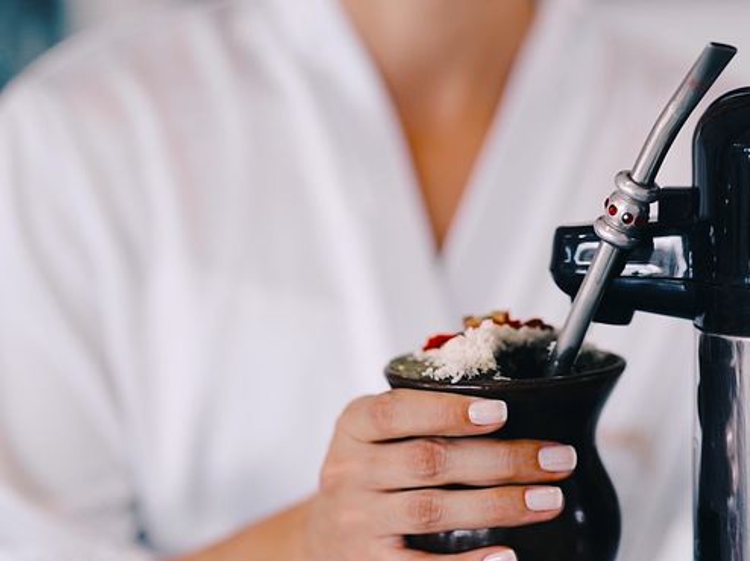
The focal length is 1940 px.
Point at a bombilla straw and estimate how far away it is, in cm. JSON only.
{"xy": [635, 197], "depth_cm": 68.3}
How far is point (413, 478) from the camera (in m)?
0.728
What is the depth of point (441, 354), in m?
0.724
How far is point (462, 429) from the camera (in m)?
0.698
